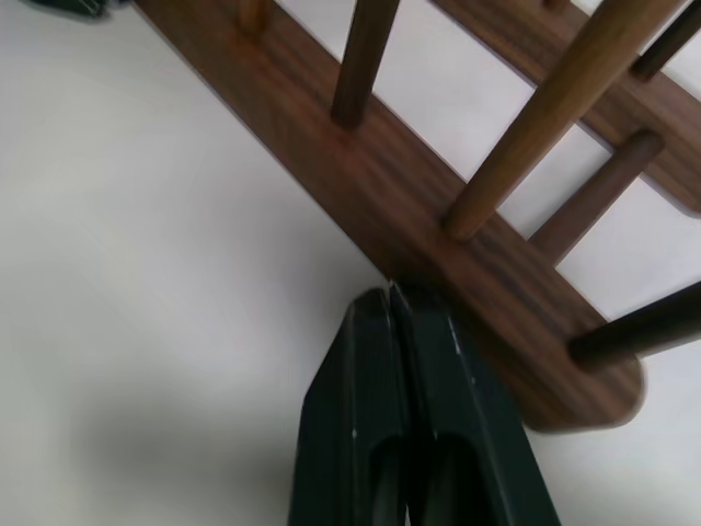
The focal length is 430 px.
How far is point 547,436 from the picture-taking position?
0.099 m

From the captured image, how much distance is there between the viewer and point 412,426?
0.060 m

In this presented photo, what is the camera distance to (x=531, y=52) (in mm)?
153

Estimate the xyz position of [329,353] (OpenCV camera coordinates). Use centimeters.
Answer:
(-0.3, 1.5, 7.1)

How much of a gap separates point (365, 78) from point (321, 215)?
0.036m

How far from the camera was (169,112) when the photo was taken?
0.124m

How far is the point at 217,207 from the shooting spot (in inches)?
4.43

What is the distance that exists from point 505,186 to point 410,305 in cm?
2.9

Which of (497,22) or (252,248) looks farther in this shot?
(497,22)

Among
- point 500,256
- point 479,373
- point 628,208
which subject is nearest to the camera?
point 479,373

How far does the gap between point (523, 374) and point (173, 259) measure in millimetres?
84

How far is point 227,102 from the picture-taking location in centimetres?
12.6

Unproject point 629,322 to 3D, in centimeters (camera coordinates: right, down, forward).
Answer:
(5.1, 1.1, 7.6)

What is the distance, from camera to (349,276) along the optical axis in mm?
110

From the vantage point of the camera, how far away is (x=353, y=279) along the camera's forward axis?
0.110 meters

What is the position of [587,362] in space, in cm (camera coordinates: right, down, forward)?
(4.8, 2.0, 8.5)

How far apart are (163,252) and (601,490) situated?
0.116 meters

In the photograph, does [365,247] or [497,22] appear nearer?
[365,247]

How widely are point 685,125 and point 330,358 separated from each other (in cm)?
15.1

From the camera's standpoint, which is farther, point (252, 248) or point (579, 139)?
point (579, 139)

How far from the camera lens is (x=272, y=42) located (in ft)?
0.384

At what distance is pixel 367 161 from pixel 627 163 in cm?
9.5

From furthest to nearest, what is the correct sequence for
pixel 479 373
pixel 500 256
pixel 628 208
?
pixel 628 208, pixel 500 256, pixel 479 373
